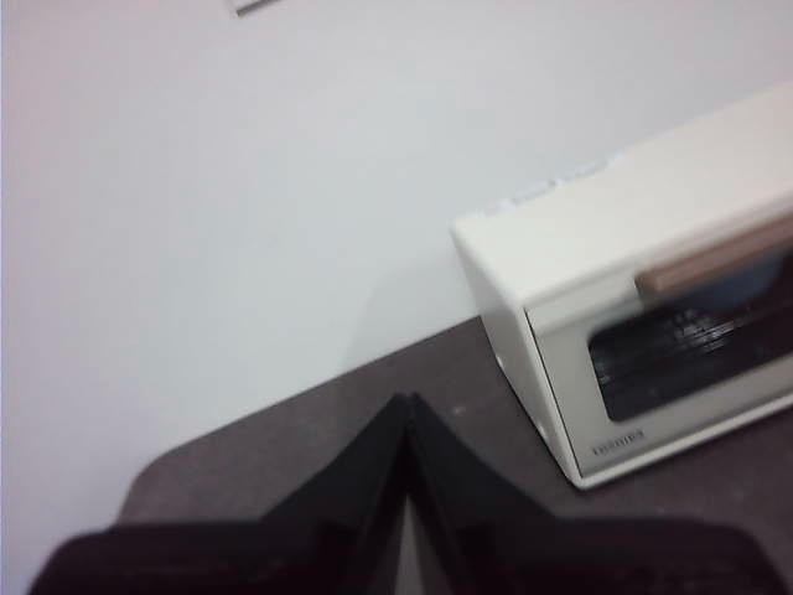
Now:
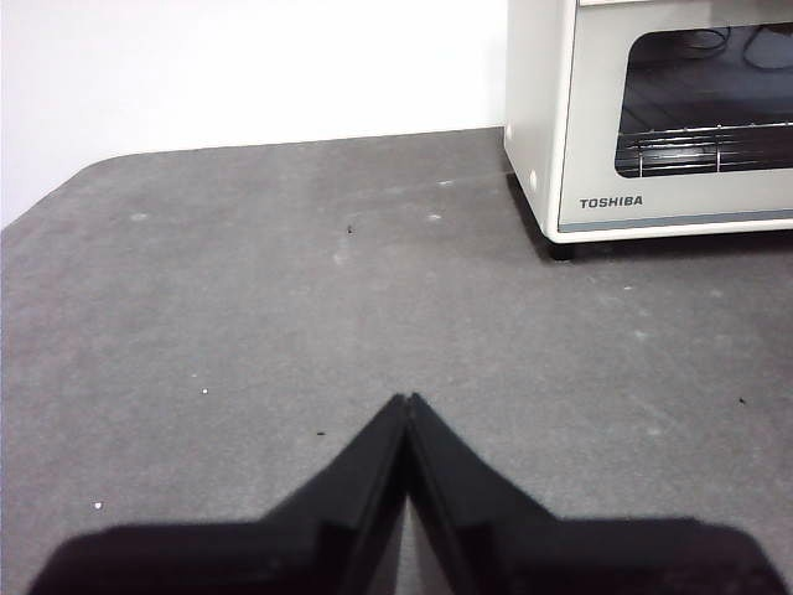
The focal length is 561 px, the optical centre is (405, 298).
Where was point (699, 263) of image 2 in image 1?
[711, 456]
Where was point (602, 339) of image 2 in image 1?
hidden
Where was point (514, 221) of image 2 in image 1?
[535, 443]
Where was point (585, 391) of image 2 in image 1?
out of view
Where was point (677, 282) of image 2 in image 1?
[700, 488]
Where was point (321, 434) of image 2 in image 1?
out of view
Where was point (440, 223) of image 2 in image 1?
hidden
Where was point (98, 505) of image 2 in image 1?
out of view
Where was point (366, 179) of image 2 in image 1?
hidden
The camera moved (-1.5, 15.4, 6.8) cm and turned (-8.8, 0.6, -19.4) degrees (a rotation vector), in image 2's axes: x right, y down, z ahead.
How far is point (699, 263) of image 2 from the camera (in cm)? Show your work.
In image 1: (711, 456)
Lens distortion: small
Without the rotation = (711, 456) rotated by (8.8, -0.6, 19.4) degrees = (638, 453)
Disparity in y = 453 − 263 = 190 px
Pixels from centre = 453 − 298 = 155 px
Depth = (focal length × move down − pixels from centre × move ahead) / disparity = (561 × 15.4 − 155 × 6.8) / 190 = (8639.4 − 1054) / 190 = 7585.4 / 190 = 39.9 cm
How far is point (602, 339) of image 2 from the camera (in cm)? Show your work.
In image 1: hidden, so can't triangulate
Depth by eye ≈ 33.7 cm
